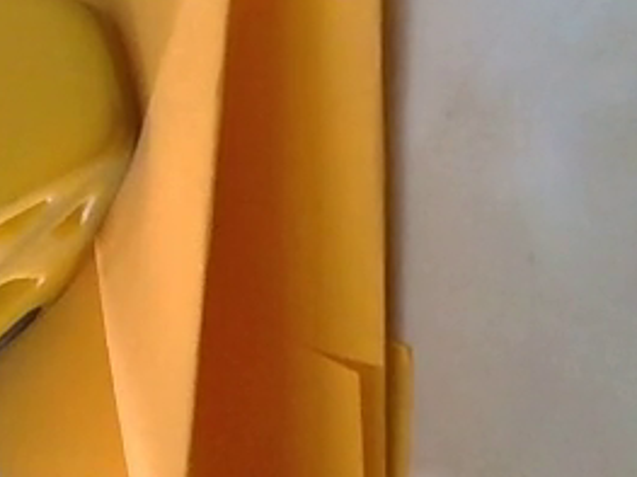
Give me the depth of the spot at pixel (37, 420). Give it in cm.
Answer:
Estimated at 12.9 cm.
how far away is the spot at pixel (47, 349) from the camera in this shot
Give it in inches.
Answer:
Roughly 4.9 in from the viewpoint.
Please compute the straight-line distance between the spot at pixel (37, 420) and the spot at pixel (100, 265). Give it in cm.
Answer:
Around 3.5 cm.
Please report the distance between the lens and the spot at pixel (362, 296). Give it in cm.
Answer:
7.7 cm from the camera.
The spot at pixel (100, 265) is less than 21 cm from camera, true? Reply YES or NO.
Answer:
YES
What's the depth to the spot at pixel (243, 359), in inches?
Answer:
Depth: 3.4 in.
